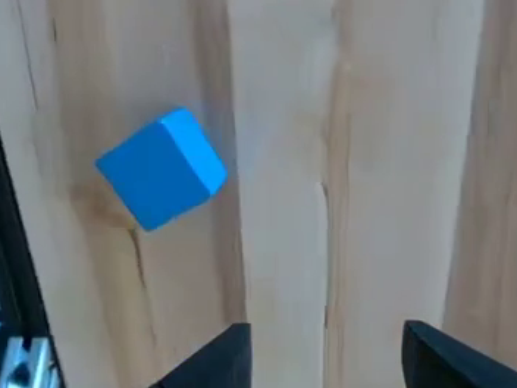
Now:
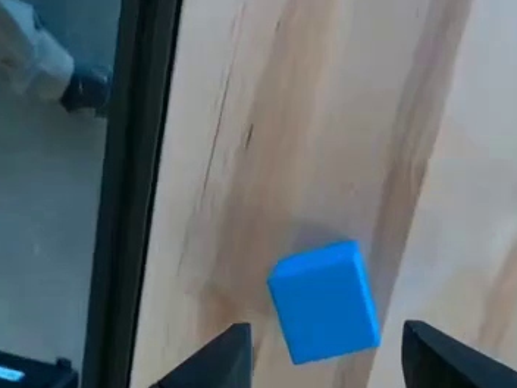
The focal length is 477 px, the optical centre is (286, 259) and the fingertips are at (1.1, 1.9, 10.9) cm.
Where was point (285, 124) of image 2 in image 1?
[82, 6]
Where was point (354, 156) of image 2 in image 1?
[157, 19]
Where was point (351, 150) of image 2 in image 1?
[152, 14]
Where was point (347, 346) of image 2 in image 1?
[186, 201]
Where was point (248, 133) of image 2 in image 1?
[53, 28]
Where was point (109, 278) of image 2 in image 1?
out of view
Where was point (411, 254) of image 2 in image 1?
[241, 103]
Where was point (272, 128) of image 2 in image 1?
[71, 14]
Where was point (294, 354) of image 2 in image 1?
[143, 223]
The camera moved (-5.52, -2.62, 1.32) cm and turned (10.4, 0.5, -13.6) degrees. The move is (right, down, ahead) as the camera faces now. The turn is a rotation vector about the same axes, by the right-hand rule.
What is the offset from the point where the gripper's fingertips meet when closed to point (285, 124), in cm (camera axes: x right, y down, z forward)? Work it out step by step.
Same point in image 1: (82, 6)
Lens distortion: small
With the camera's turn undone = (82, 6) rotated by (-10.4, -0.5, 13.6) degrees = (144, 70)
Shift in x = 144 - 285 = -141 px
Pixels from centre = 144 - 286 = -142 px
Depth = (focal length · move right - pixels from centre · move ahead) / shift = (477 · (-5.52) - (-142) · 1.32) / (-141) = (-2633.04 - (-187.44)) / (-141) = -2445.6 / (-141) = 17.3 cm
Right of the camera = (x - centre x) · depth / focal length = (285 - 286) · 17.3 / 477 = 0.0 cm
Down from the camera = (y - centre y) · depth / focal length = (124 - 259) · 17.3 / 477 = -4.9 cm
Offset = (right, down, depth) - fingertips = (0.0, -4.9, 17.3) - (1.1, 1.9, 10.9) = (-1.1, -6.8, 6.4) cm
Between the fingers? no
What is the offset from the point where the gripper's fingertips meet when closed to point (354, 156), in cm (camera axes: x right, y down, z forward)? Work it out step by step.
Same point in image 1: (157, 19)
Lens distortion: small
With the camera's turn undone = (157, 19) rotated by (-10.4, -0.5, 13.6) degrees = (208, 97)
Shift in x = 208 - 354 = -146 px
Pixels from centre = 208 - 286 = -78 px
Depth = (focal length · move right - pixels from centre · move ahead) / shift = (477 · (-5.52) - (-78) · 1.32) / (-146) = (-2633.04 - (-102.96)) / (-146) = -2530.08 / (-146) = 17.3 cm
Right of the camera = (x - centre x) · depth / focal length = (354 - 286) · 17.3 / 477 = 2.5 cm
Down from the camera = (y - centre y) · depth / focal length = (156 - 259) · 17.3 / 477 = -3.7 cm
Offset = (right, down, depth) - fingertips = (2.5, -3.7, 17.3) - (1.1, 1.9, 10.9) = (1.4, -5.6, 6.4) cm
Between the fingers? no
